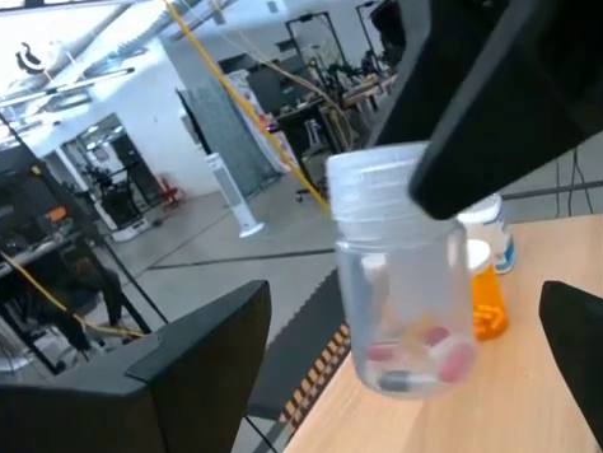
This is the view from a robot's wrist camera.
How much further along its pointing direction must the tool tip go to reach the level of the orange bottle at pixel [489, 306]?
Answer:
The remaining forward travel before the fingers are even with the orange bottle at pixel [489, 306] is 6.8 inches.
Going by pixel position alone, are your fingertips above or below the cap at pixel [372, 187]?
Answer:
The fingertips appear below the cap at pixel [372, 187] in the image.
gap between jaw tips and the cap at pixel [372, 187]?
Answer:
The gap between the jaw tips and the cap at pixel [372, 187] is about 1.3 inches.
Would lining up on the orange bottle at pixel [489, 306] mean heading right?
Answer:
Yes.
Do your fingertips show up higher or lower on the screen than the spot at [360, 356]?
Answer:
The fingertips are higher in the image.
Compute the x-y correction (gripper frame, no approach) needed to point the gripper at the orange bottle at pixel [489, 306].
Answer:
To center the orange bottle at pixel [489, 306] on the tool axis, the gripper moves 3.2 inches right and 3.9 inches down.
